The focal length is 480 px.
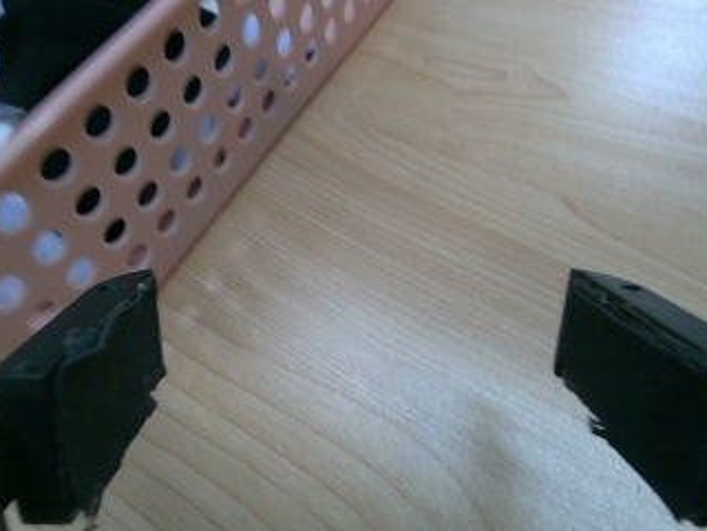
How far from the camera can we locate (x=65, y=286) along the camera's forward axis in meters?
0.127

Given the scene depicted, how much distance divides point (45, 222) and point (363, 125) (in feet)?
0.418

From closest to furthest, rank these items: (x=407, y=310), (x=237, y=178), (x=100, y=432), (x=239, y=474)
(x=100, y=432) < (x=239, y=474) < (x=407, y=310) < (x=237, y=178)

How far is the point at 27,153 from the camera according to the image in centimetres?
9.9

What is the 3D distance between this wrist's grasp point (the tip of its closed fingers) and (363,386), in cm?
4.7

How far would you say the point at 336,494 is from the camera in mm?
135

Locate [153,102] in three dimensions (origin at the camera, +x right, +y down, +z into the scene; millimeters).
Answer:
(-55, -44, 127)

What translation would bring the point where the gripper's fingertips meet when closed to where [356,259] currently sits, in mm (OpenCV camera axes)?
(1, -10, 57)

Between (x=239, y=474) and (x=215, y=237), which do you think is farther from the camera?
(x=215, y=237)

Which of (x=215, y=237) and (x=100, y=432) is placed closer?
(x=100, y=432)

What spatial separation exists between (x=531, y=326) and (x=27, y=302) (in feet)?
0.476

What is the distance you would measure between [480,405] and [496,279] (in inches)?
1.66

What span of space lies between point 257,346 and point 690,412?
0.118m

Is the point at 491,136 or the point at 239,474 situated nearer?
the point at 239,474

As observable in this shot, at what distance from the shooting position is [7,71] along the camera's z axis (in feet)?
0.637

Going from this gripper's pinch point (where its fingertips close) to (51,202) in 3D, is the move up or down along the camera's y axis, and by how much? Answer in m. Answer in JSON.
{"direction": "up", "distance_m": 0.024}

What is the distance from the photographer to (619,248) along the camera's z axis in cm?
16.6

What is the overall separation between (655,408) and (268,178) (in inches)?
5.93

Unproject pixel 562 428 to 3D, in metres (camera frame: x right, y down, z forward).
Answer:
(0.059, 0.046, 0.141)

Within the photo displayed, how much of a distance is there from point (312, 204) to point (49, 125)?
0.319 ft

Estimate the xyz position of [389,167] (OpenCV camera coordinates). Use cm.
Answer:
(1.4, -3.8, 18.8)

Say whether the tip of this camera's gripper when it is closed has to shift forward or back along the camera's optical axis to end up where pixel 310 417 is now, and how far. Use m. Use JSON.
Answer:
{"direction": "forward", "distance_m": 0.033}

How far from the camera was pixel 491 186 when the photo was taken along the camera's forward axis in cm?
18.0

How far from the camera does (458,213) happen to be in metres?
0.176

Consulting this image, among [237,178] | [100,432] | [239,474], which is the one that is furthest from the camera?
[237,178]

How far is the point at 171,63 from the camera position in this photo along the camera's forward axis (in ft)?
0.415

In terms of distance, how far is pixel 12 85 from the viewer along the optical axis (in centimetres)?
19.5
